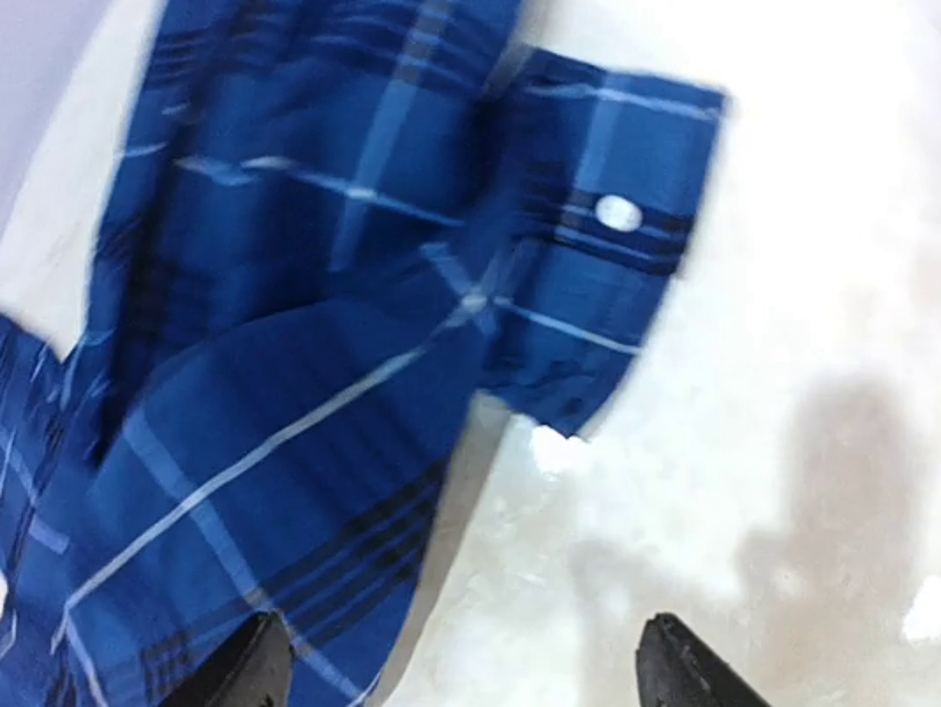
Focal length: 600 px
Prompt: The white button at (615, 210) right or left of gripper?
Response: right

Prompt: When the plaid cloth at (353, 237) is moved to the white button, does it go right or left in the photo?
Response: right

